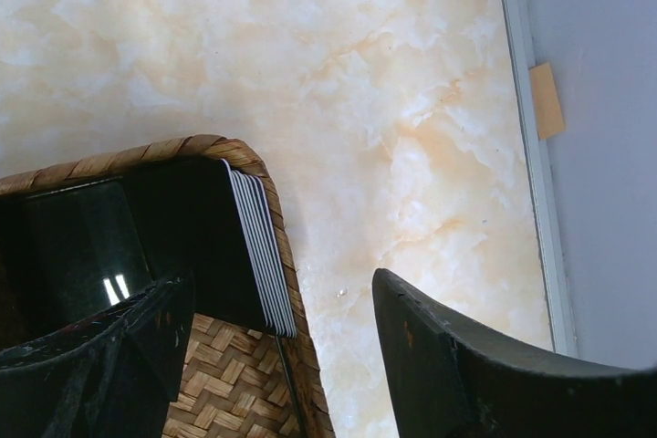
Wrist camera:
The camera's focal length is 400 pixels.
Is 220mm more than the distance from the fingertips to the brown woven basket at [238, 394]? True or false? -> true
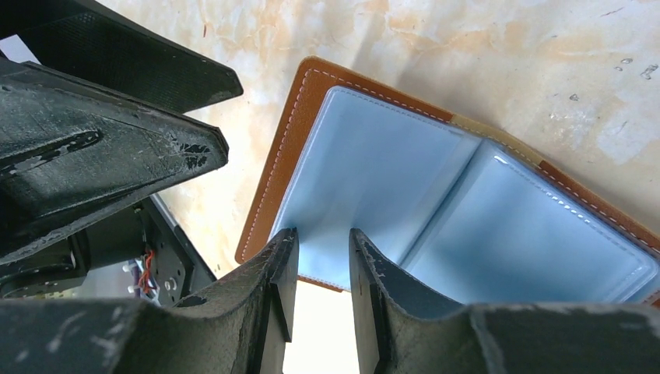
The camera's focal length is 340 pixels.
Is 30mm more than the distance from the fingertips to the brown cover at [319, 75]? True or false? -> false
